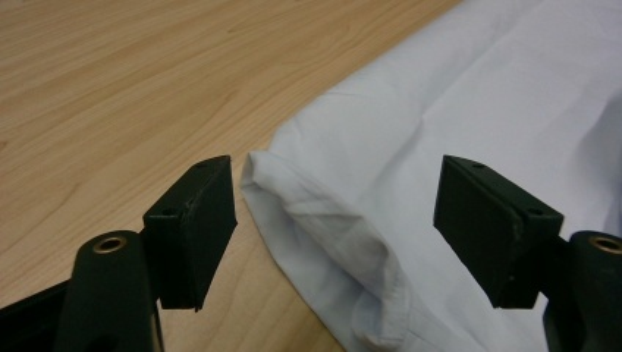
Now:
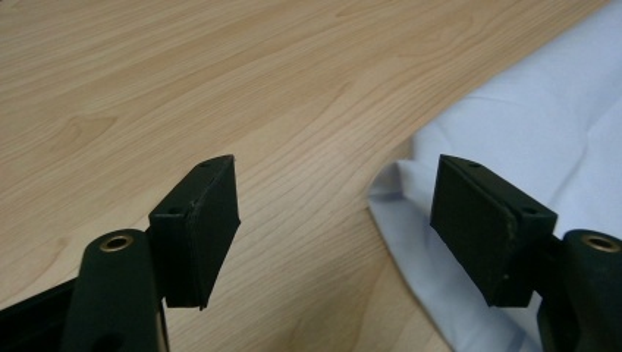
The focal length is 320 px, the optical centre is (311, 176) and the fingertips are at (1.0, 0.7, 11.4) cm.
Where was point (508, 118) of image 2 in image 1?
[355, 108]
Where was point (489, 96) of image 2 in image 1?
[341, 91]
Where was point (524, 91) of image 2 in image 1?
[370, 85]
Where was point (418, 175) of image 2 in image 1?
[264, 161]
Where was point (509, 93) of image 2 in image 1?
[358, 87]
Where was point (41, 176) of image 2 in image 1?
out of view
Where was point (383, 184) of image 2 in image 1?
[248, 174]
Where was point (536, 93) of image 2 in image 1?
[380, 85]
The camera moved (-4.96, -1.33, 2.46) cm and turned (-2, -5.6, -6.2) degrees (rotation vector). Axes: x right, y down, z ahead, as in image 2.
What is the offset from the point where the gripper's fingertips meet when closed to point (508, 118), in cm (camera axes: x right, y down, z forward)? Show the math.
Same point in image 1: (355, 108)
Lens distortion: small
Corrected for the turn = (355, 108) rotated by (2, 5.6, 6.2) degrees = (396, 102)
Shift in x = 396 - 508 = -112 px
Pixels from centre = 396 - 311 = 85 px
Depth = (focal length · move right - pixels from centre · move ahead) / shift = (320 · (-4.96) - 85 · 2.46) / (-112) = (-1587.2 - 209.1) / (-112) = -1796.3 / (-112) = 16.0 cm
Right of the camera = (x - centre x) · depth / focal length = (508 - 311) · 16.0 / 320 = 9.8 cm
Down from the camera = (y - centre y) · depth / focal length = (118 - 176) · 16.0 / 320 = -2.9 cm
From the fingertips = (right, down, depth) - fingertips = (9.8, -2.9, 16.0) - (1.0, 0.7, 11.4) = (8.8, -3.6, 4.6) cm
Would the fingertips close on that exact spot? no
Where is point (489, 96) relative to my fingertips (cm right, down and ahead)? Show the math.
Same point in image 1: (341, 91)
Lens distortion: small
Corrected for the turn = (341, 91) rotated by (2, 5.6, 6.2) degrees = (383, 83)
Shift in x = 383 - 489 = -106 px
Pixels from centre = 383 - 311 = 72 px
Depth = (focal length · move right - pixels from centre · move ahead) / shift = (320 · (-4.96) - 72 · 2.46) / (-106) = (-1587.2 - 177.12) / (-106) = -1764.32 / (-106) = 16.6 cm
Right of the camera = (x - centre x) · depth / focal length = (489 - 311) · 16.6 / 320 = 9.2 cm
Down from the camera = (y - centre y) · depth / focal length = (96 - 176) · 16.6 / 320 = -4.2 cm
From the fingertips = (right, down, depth) - fingertips = (9.2, -4.2, 16.6) - (1.0, 0.7, 11.4) = (8.2, -4.9, 5.2) cm
Would the fingertips close on that exact spot? no
